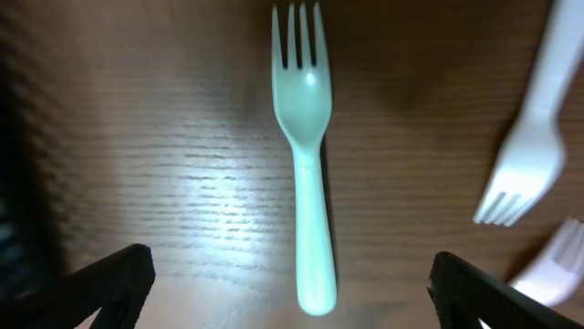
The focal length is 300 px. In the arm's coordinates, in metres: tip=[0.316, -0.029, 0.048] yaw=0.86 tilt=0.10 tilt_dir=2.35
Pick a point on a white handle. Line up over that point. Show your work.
White handle: at (315, 261)
Going straight down, the gripper lands at: (288, 193)
Offset right in the image ≈ 0.014 m
Offset up in the image ≈ -0.037 m
Image right, in the arm's axes = (cos(yaw), sin(yaw)) = (cos(0.86), sin(0.86)) = (0.652, 0.758)
Image up, in the arm's axes = (-sin(yaw), cos(yaw)) = (-0.758, 0.652)
Move = offset right * image right + offset up * image up = 0.014 * (0.652, 0.758) + (-0.037) * (-0.758, 0.652) = (0.037, -0.014) m
Target = tip + move = (0.316, -0.029) + (0.037, -0.014) = (0.353, -0.043) m
Distance to move = sqrt(0.037^2 + (-0.014)^2) = 0.040 m
Lined up to begin with (within 0.02 m)? 0.040 >= 0.02, so no
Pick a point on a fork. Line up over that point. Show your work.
Fork: at (532, 153)
Going straight down, the gripper lands at: (288, 193)
Offset right in the image ≈ 0.108 m
Offset up in the image ≈ 0.026 m
Image right, in the arm's axes = (cos(yaw), sin(yaw)) = (cos(0.86), sin(0.86)) = (0.652, 0.758)
Image up, in the arm's axes = (-sin(yaw), cos(yaw)) = (-0.758, 0.652)
Move = offset right * image right + offset up * image up = 0.108 * (0.652, 0.758) + 0.026 * (-0.758, 0.652) = (0.051, 0.099) m
Target = tip + move = (0.316, -0.029) + (0.051, 0.099) = (0.367, 0.070) m
Distance to move = sqrt(0.051^2 + 0.099^2) = 0.111 m
Lined up to begin with (within 0.02 m)? 0.111 >= 0.02, so no
